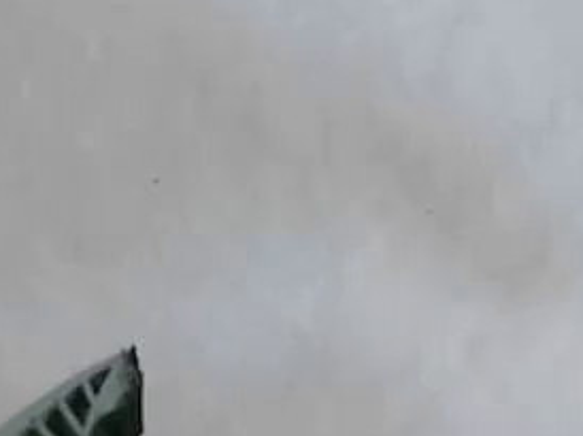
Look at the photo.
Q1. Let me know the depth of the spot at column 190, row 364. I need it in centimeters.
A1. 15.9 cm

Q2. The spot at column 62, row 375 to the spot at column 569, row 28, how far (centimeters)?
A2. 10.1 cm

Q3. What's the distance between the spot at column 190, row 364 and the spot at column 430, row 60 (centimeters)?
A3. 6.4 cm

Q4. is the spot at column 569, row 28 further away than 20 cm from cam
(yes/no)
A4. no

Q5. Roughly how far is the spot at column 288, row 273 from the spot at column 379, row 266 in the actual scene (centimeters)?
A5. 1.5 cm

Q6. camera to the spot at column 62, row 375 distance pls
I need it in centimeters.
A6. 15.9 cm

